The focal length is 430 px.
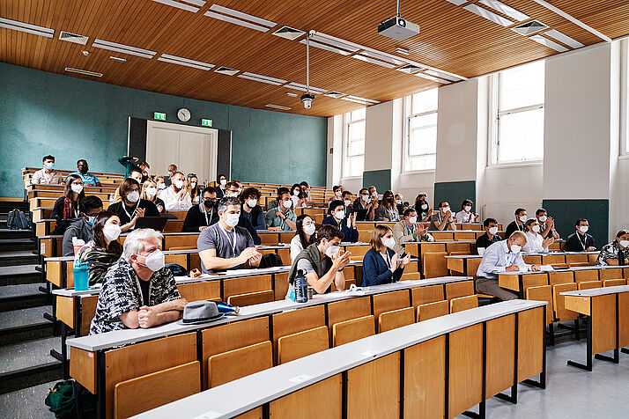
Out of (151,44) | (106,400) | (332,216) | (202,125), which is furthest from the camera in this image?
(202,125)

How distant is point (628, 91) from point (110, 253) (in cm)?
948

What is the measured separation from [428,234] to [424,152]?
5.87 metres

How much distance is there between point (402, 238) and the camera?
239 inches

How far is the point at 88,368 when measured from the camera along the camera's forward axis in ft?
6.67

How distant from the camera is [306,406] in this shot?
1867 millimetres

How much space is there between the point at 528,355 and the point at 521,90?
834 cm

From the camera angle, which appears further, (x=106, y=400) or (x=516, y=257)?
(x=516, y=257)

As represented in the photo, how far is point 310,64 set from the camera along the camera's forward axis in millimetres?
9570

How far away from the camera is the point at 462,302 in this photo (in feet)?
12.7

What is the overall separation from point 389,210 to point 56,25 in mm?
6884

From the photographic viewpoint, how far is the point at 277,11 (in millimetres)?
6961

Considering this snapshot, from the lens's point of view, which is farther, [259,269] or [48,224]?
[48,224]

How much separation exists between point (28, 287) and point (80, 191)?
1418 millimetres

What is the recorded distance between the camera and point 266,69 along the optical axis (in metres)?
9.95

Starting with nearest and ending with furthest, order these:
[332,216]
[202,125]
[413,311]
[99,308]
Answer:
[99,308] → [413,311] → [332,216] → [202,125]

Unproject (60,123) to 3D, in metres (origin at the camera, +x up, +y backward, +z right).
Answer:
(2.15, -10.83, -6.38)

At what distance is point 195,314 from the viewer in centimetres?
243

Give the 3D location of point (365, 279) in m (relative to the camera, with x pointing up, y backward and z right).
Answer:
(-0.65, -4.02, 0.47)

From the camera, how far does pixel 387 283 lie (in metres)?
4.07

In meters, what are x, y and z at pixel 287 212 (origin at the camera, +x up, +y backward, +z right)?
(-0.05, -6.64, -0.41)

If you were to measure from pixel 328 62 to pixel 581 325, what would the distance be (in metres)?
6.83

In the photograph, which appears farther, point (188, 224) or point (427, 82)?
point (427, 82)
